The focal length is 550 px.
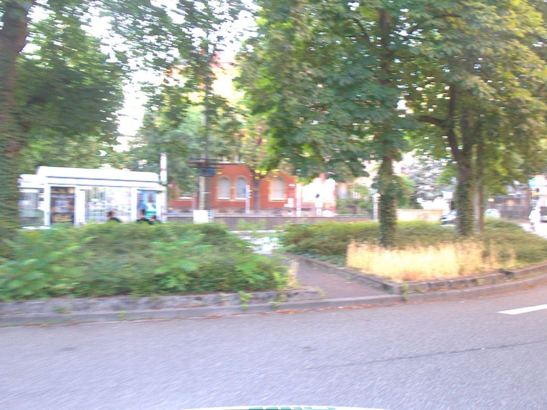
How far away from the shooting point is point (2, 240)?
9236mm

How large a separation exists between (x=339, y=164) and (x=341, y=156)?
0.52 feet

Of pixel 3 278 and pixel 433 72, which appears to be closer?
pixel 3 278

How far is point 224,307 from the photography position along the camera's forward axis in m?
8.20

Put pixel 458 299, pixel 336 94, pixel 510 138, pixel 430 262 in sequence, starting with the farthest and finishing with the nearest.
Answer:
pixel 510 138, pixel 336 94, pixel 430 262, pixel 458 299

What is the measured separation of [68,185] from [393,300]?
58.5 feet

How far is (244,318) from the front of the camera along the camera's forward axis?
788 centimetres

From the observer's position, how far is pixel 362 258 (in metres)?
11.9

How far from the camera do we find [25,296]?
7.59m

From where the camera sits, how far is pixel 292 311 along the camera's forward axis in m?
8.55

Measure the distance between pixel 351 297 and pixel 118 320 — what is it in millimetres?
3832

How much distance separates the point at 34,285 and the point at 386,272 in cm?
661

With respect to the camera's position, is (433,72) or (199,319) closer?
(199,319)

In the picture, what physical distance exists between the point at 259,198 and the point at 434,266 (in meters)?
48.7

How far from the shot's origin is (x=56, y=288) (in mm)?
7838

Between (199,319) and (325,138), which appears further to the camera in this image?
(325,138)

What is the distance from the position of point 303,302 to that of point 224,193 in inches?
2190

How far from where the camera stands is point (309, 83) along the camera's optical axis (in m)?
11.3

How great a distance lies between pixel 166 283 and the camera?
8352 mm

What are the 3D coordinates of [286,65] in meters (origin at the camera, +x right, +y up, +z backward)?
(0.24, 2.50, -10.36)

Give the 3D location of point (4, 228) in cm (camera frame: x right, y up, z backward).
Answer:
(-461, -38, -940)

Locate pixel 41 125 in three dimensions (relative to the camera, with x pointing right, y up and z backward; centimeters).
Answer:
(-415, 136, -980)

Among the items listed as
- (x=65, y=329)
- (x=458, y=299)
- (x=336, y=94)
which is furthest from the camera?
(x=336, y=94)
